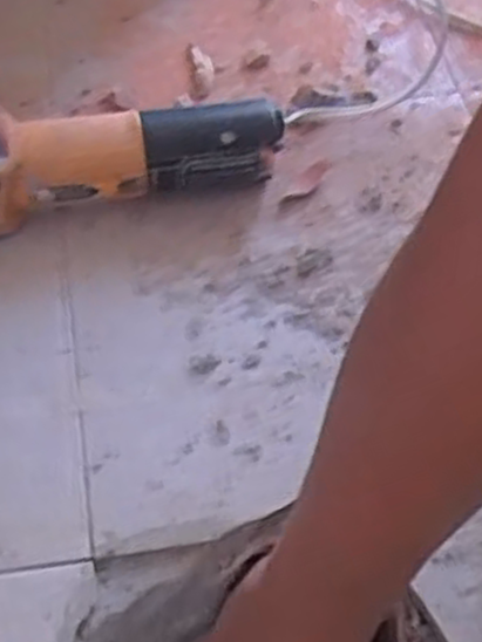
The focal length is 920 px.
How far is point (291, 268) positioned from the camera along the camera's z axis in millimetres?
590

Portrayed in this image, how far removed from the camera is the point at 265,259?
596 mm

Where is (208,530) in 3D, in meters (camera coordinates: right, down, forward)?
(-0.019, 0.109, 0.505)

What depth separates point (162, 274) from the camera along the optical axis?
59.2 centimetres

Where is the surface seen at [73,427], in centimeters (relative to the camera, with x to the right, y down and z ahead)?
(-9.7, 6.0, 53.1)

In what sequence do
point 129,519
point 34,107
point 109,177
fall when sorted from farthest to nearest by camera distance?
1. point 34,107
2. point 109,177
3. point 129,519

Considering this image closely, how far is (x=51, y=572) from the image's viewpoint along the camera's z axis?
49.2 centimetres

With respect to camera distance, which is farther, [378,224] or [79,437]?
[378,224]

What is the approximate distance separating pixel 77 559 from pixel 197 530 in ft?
0.212

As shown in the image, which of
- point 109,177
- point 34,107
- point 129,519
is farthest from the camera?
point 34,107

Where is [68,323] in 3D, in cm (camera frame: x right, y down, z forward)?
(-10.7, 0.1, 56.9)

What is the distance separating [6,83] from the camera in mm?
685

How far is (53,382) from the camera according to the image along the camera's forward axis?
54.7cm

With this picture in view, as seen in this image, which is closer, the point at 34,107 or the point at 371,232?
the point at 371,232

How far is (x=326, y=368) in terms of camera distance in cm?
55.3

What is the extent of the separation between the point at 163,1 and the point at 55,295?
301 millimetres

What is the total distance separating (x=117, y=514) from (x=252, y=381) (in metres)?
0.109

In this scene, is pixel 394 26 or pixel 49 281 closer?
pixel 49 281

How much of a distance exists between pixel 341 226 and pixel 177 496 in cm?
21.0

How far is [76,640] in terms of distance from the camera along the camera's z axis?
1.568ft

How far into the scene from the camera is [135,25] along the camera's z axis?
2.381 ft

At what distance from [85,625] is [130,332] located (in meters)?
0.170

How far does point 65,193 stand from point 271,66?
8.31 inches
